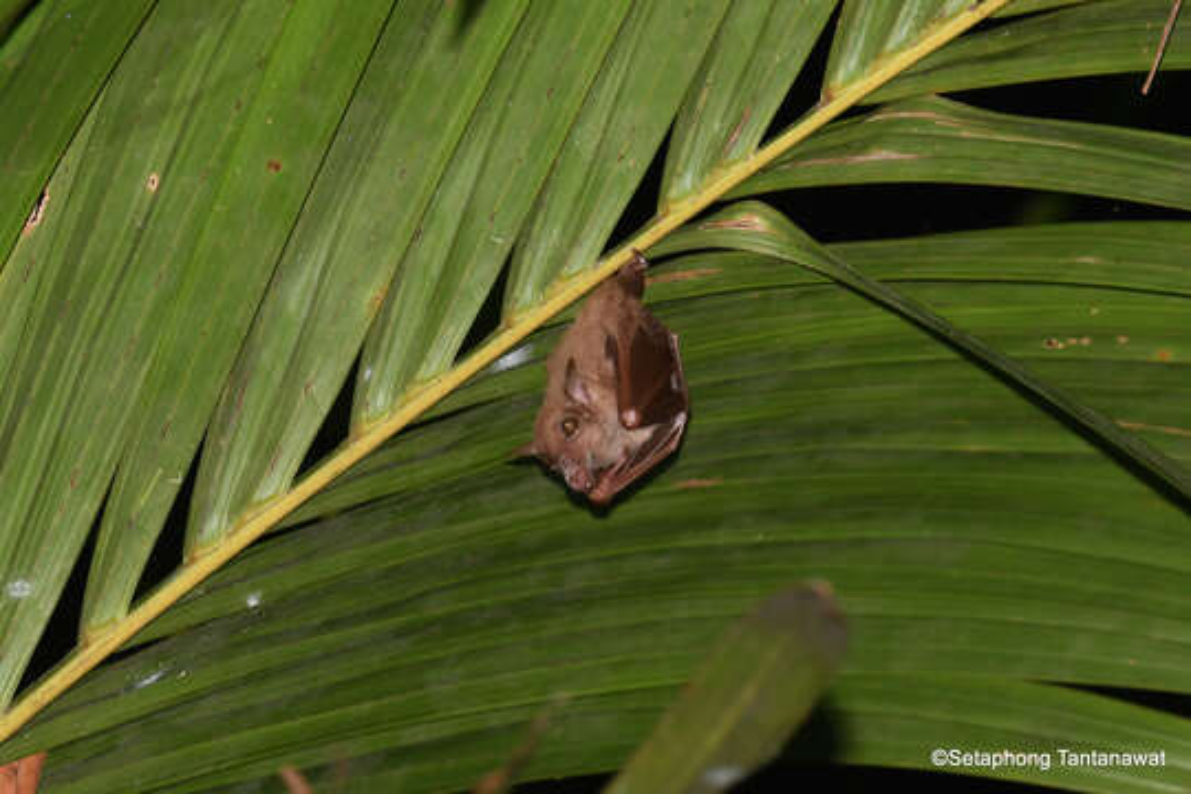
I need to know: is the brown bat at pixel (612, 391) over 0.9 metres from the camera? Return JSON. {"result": false}
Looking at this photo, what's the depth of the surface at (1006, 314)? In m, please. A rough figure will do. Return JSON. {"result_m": 0.63}
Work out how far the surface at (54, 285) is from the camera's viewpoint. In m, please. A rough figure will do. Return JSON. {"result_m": 0.65}
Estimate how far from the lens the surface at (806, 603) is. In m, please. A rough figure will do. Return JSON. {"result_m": 0.38}
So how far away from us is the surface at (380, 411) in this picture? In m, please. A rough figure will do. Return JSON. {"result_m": 0.68}
